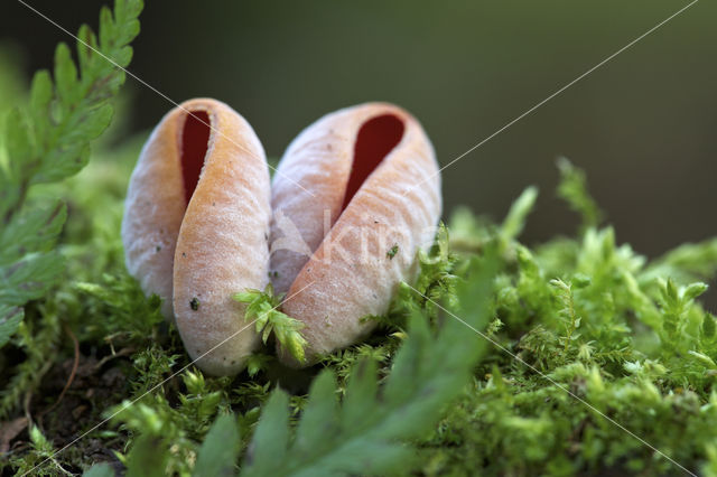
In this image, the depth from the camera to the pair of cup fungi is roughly 0.08 metres.
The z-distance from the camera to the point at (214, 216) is 0.07 metres.
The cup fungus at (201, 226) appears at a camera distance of 0.07 metres.
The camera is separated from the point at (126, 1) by 0.08 metres.
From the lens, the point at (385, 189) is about 0.08 metres away.
